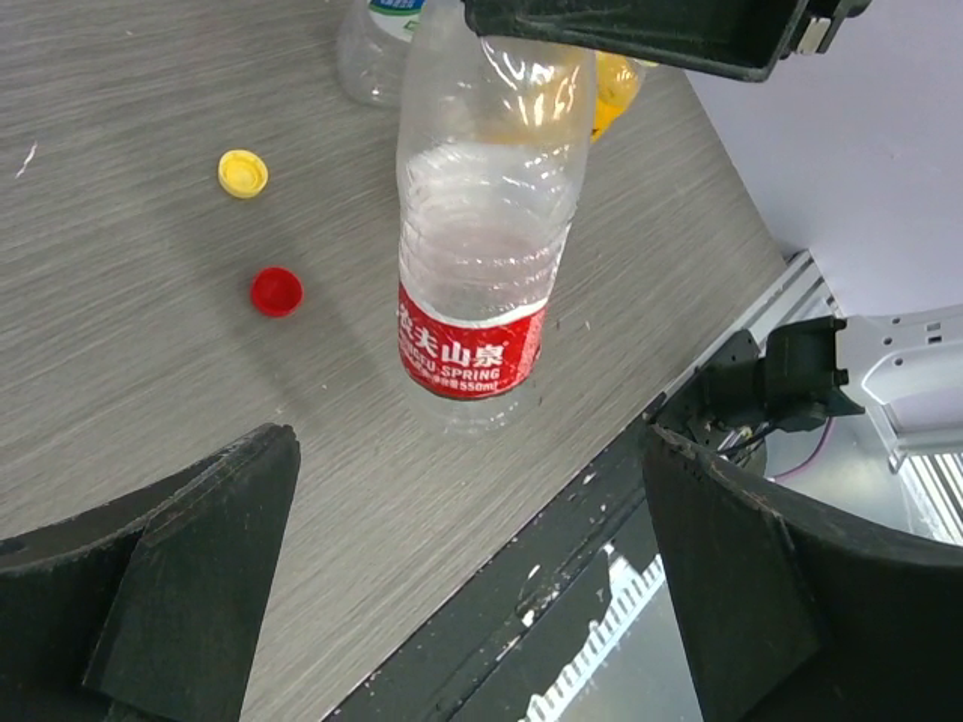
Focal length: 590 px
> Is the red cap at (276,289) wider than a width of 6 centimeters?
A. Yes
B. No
B. No
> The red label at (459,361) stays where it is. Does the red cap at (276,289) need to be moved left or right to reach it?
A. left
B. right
B. right
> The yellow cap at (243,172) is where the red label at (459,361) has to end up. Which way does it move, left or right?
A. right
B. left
B. left
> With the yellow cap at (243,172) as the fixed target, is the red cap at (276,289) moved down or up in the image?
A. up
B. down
A. up
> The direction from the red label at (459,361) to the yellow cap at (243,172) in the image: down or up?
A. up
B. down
A. up
